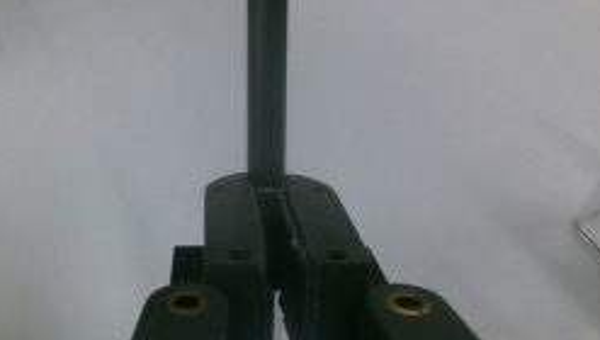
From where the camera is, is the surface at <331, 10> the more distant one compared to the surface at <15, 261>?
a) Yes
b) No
a
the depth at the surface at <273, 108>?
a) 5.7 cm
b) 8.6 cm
b
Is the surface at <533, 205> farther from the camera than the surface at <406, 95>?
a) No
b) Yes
a
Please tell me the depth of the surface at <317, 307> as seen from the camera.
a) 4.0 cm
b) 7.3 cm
b
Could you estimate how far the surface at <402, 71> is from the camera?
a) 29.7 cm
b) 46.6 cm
a
